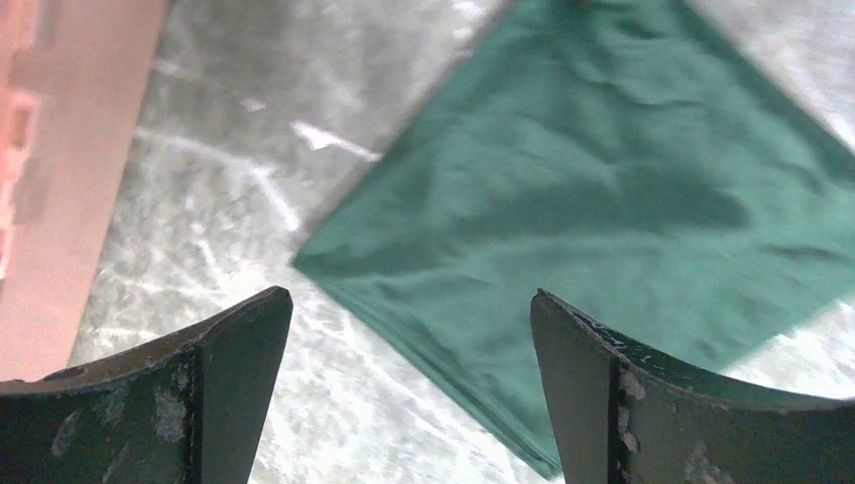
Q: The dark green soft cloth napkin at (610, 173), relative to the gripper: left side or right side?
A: Right
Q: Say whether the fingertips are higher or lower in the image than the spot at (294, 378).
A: Higher
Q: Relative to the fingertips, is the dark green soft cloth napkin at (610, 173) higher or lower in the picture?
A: Higher
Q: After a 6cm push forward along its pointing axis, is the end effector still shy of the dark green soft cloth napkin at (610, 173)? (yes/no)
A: Yes
